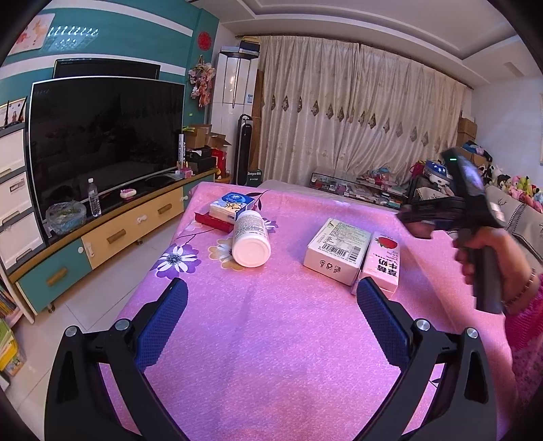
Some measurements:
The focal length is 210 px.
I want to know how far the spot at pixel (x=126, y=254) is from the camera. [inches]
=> Approximately 48.2 inches.
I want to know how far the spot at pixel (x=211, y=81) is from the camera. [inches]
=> Approximately 76.9 inches.
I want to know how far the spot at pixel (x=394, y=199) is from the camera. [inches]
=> Approximately 88.0 inches.
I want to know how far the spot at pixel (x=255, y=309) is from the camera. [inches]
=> Approximately 7.9 inches.
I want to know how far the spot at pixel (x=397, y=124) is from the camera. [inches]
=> Approximately 83.8 inches.
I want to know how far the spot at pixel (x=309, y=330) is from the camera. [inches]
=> Approximately 7.2 inches.
